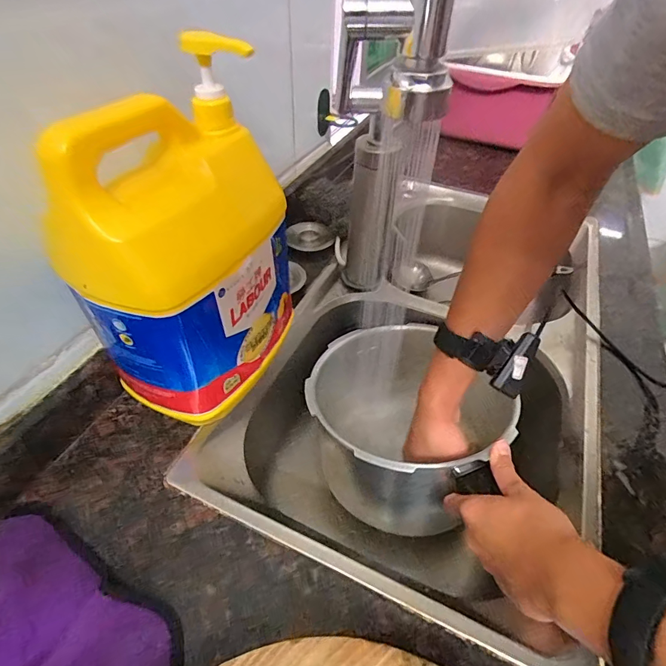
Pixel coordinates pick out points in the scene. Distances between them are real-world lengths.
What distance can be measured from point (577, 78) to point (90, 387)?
50.6 centimetres

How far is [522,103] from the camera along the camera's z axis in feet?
3.179

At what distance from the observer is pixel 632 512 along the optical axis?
397 millimetres

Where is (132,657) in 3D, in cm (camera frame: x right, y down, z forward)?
(-14.7, 23.7, 29.8)

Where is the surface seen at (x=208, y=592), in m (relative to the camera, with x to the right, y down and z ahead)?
(-0.102, 0.213, 0.334)

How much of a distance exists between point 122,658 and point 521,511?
0.332 metres

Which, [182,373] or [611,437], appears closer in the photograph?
[182,373]

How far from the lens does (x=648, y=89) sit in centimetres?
25.6

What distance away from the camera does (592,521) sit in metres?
0.392

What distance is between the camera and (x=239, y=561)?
0.352m

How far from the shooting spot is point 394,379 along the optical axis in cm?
65.7

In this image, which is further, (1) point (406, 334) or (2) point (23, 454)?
(1) point (406, 334)

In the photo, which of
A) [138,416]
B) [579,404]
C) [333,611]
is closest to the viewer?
[333,611]

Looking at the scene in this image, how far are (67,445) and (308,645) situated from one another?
30.9 cm

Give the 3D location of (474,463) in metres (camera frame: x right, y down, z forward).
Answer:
(0.149, 0.137, 0.427)

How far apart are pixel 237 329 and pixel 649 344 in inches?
21.46

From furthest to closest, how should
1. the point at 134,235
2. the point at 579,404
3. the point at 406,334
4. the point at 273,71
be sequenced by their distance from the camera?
the point at 273,71 → the point at 406,334 → the point at 579,404 → the point at 134,235

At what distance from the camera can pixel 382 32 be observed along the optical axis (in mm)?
281

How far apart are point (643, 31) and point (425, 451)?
38.8cm

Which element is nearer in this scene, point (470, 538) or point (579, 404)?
point (470, 538)

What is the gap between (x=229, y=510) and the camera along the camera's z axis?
0.381 meters

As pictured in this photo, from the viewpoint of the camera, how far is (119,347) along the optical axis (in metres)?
0.349

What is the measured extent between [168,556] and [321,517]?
268 millimetres
